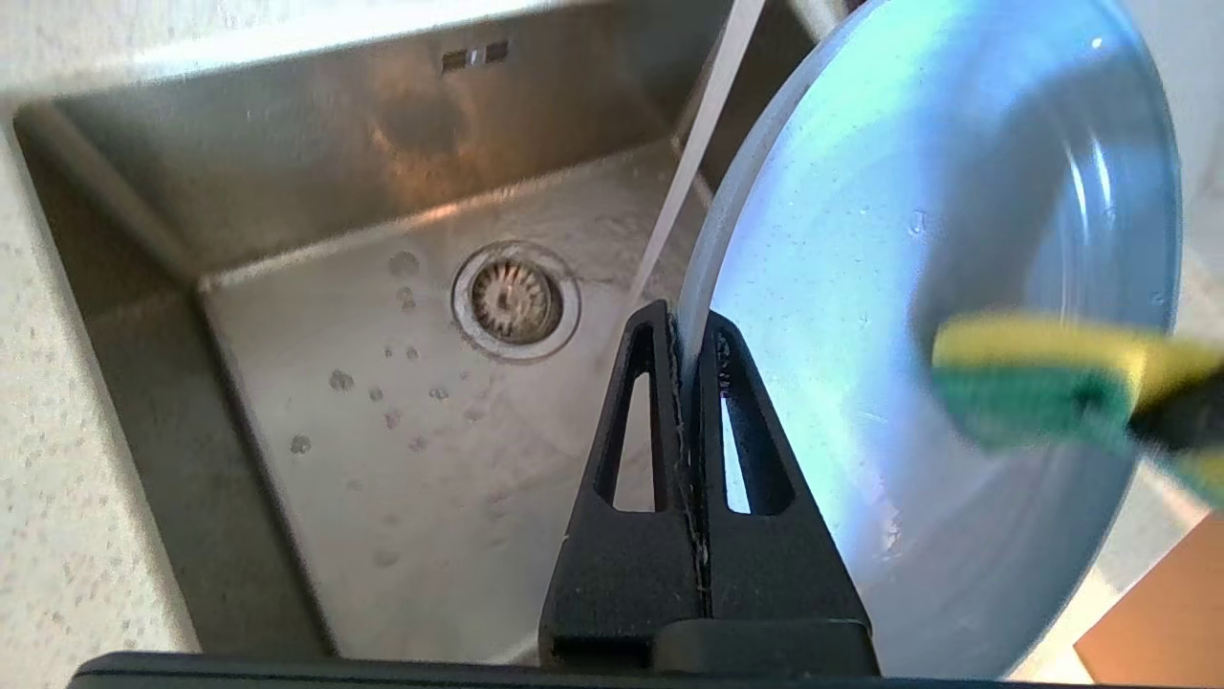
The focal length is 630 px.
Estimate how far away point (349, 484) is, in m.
0.492
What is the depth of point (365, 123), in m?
0.452
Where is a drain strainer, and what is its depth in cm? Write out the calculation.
Location: (516, 304)
Edges: (452, 300), (579, 300)
Apparent size = 579 − 452 = 127 px
True size ≈ 11.8 cm
Depth = focal length × true size ÷ apparent size = 630 × 11.8 ÷ 127 = 58.5 cm
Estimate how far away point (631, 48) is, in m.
0.529
